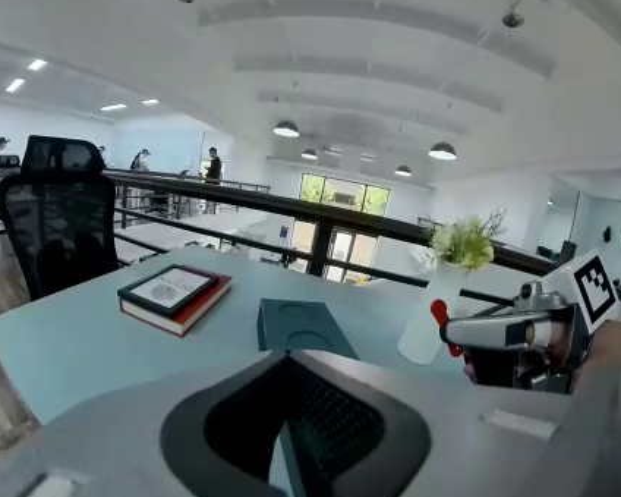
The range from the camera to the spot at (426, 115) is 4299 millimeters.
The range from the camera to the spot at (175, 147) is 4213 millimeters.
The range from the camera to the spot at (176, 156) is 4213 millimeters.
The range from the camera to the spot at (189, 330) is 395 millimeters.
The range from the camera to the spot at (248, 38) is 2886 millimeters.
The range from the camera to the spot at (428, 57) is 2781 millimeters.
